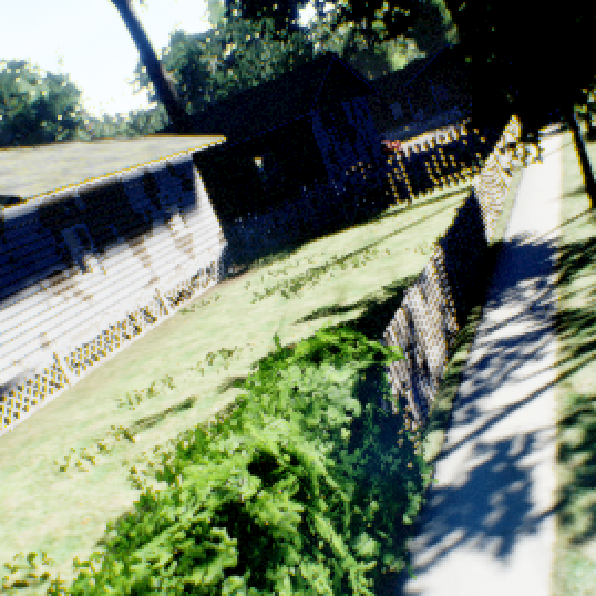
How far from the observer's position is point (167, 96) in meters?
29.2

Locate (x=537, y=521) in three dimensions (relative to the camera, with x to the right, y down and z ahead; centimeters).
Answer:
(190, 180, 554)

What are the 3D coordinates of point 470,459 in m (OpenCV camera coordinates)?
(1.69, 1.60, 6.85)

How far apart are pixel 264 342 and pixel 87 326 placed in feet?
19.8

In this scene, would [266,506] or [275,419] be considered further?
[275,419]

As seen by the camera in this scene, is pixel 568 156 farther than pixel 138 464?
Yes

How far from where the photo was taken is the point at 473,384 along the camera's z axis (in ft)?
28.0

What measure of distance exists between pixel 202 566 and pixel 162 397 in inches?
408

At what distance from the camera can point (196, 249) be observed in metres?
24.3

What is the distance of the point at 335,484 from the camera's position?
204 inches

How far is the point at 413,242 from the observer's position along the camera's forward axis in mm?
18910

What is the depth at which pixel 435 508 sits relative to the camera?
20.6 feet

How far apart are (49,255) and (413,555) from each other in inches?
574

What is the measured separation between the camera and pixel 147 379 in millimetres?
15394

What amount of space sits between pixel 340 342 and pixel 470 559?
2169 mm

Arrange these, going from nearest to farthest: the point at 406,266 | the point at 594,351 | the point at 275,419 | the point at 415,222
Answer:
the point at 275,419 → the point at 594,351 → the point at 406,266 → the point at 415,222

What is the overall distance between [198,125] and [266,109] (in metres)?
5.03

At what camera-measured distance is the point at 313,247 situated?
24.9 metres

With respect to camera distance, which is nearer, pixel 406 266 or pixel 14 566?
pixel 14 566

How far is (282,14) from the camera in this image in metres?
43.0

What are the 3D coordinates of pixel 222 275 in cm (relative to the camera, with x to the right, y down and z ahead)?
(-271, -72, 2555)

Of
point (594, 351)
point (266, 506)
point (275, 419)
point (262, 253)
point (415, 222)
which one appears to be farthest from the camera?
point (262, 253)

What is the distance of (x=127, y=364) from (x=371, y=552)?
529 inches
